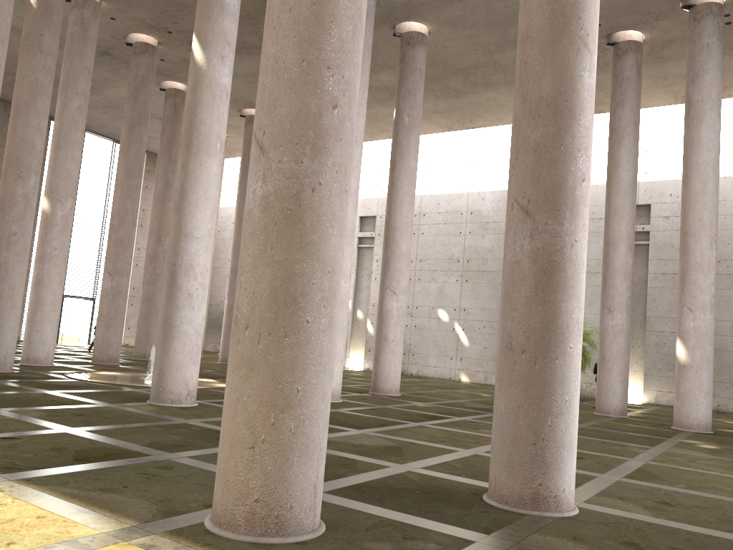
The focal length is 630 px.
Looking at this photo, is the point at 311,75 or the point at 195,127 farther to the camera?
the point at 195,127

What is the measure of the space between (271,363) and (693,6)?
16.0 meters

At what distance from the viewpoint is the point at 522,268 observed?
6.03 metres

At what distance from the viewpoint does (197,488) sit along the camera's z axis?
5.59 meters

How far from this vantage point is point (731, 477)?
8.63 meters

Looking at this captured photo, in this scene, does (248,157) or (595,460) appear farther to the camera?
(248,157)

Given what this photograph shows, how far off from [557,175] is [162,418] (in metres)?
6.70

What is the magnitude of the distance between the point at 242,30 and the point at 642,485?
17125 mm

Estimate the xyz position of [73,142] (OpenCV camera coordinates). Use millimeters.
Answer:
(-8083, -3661, 17504)

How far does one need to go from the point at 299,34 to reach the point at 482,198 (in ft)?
77.0

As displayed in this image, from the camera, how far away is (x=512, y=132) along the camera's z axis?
6436mm

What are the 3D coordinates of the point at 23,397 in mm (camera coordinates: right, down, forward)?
(-5655, 2015, 10480)

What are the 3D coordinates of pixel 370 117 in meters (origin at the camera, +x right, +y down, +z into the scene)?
(0.16, -6.46, 26.12)

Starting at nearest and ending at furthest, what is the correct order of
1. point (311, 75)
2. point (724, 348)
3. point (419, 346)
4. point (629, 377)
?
point (311, 75)
point (724, 348)
point (629, 377)
point (419, 346)

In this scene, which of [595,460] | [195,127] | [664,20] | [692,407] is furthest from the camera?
[664,20]

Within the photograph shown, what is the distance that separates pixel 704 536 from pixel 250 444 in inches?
157

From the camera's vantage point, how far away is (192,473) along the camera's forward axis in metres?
6.14

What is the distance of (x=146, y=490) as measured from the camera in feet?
17.5

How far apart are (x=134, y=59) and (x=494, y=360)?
57.2 feet

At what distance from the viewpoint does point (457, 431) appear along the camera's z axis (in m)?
10.9

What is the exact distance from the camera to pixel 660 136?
937 inches

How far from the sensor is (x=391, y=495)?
19.4 ft

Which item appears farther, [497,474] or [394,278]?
[394,278]
